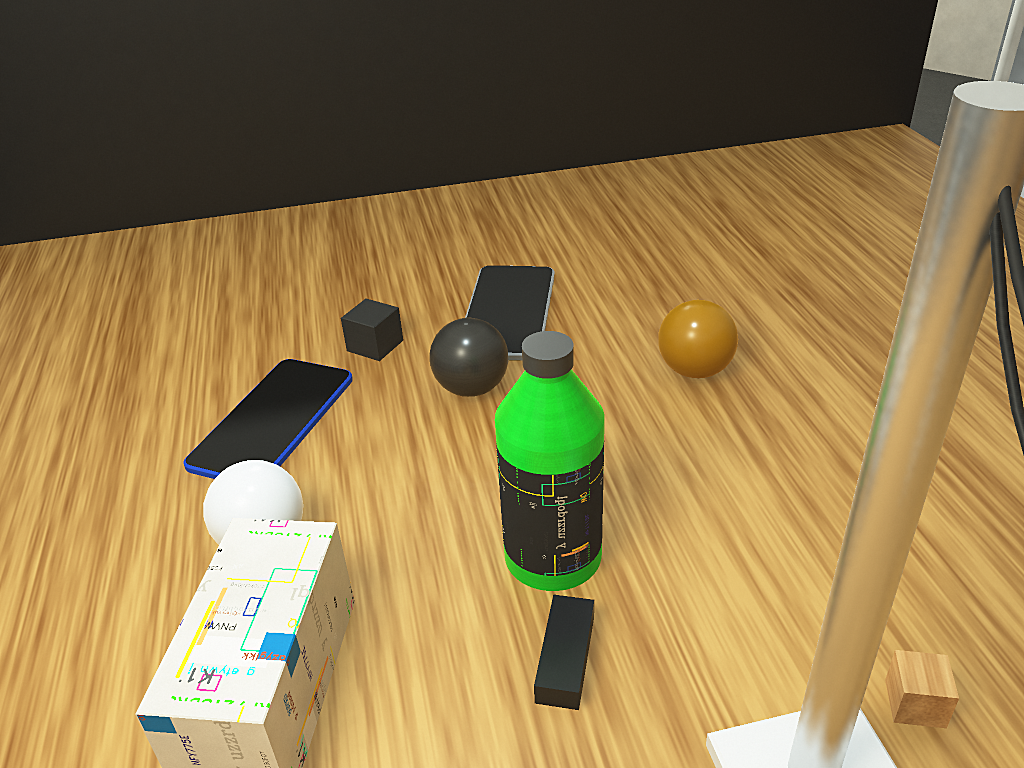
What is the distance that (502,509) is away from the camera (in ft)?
1.93

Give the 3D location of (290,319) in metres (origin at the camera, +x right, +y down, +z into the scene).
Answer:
(-0.218, -0.063, 0.889)

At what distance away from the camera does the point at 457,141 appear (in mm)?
1097

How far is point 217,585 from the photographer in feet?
1.70

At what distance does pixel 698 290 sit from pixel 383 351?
318 millimetres

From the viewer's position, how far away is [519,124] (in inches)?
43.37

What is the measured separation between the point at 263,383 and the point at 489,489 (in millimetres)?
241

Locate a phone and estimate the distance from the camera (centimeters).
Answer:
(271,417), 75.1 centimeters

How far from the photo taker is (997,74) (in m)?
1.88

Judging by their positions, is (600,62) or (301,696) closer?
(301,696)

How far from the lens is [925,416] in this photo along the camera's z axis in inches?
12.52

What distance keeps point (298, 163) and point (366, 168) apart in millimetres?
80

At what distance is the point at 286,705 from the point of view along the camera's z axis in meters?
0.48

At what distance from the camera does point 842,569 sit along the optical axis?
0.38m

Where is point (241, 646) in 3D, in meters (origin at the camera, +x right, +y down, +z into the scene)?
(-0.144, 0.140, 0.483)

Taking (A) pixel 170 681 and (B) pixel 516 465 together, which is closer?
(A) pixel 170 681

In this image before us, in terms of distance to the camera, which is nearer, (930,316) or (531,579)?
(930,316)

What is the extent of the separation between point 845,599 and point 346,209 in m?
0.83
